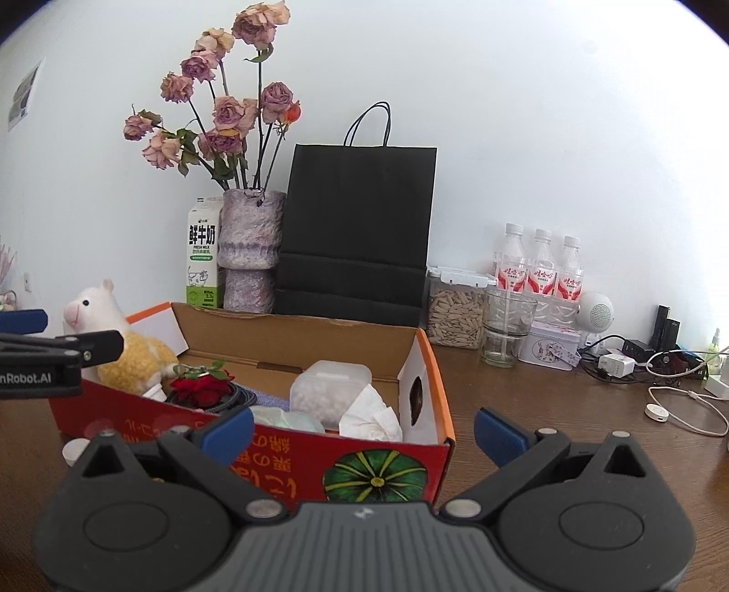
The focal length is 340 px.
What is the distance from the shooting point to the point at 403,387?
0.36 m

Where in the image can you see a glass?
(506,333)

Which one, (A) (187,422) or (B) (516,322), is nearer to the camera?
(A) (187,422)

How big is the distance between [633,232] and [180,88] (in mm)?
950

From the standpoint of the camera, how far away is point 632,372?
0.48 metres

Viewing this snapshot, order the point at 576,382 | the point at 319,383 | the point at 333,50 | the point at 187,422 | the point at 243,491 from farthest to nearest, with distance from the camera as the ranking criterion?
the point at 333,50, the point at 576,382, the point at 319,383, the point at 187,422, the point at 243,491

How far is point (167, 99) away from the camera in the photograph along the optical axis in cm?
45.4

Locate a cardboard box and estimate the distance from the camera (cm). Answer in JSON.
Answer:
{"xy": [319, 460], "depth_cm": 17.6}

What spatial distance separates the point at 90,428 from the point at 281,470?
169 millimetres

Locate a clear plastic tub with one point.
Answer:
(331, 390)

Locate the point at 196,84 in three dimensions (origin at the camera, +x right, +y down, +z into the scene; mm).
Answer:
(-427, -620, 610)

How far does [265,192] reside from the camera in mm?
554

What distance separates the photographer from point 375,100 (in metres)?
0.57

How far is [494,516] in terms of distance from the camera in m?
0.06

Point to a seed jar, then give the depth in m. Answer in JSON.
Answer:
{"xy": [456, 314], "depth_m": 0.549}

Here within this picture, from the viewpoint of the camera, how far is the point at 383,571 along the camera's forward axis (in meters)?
0.04

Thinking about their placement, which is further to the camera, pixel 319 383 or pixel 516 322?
pixel 516 322

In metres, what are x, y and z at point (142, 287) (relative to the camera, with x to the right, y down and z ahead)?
(-0.614, -0.115, 0.784)

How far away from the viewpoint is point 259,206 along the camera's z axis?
552 millimetres

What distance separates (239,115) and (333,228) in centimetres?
25.3

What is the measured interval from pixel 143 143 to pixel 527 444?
3.408ft
